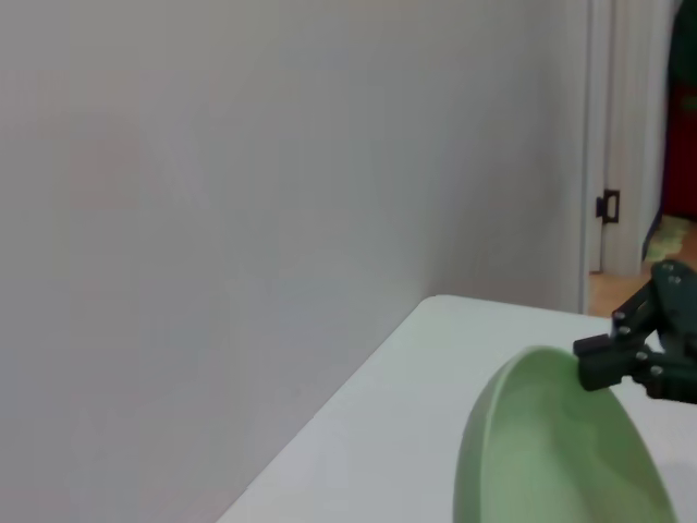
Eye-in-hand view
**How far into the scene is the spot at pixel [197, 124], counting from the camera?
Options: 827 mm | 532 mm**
532 mm

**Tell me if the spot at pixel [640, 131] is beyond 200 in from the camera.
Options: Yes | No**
No

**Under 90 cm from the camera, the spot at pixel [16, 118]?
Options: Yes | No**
Yes

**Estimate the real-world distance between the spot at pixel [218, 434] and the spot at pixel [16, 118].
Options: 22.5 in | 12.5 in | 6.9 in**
12.5 in

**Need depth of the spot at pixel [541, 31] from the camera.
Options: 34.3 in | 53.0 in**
53.0 in

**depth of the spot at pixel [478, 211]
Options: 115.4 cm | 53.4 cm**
115.4 cm

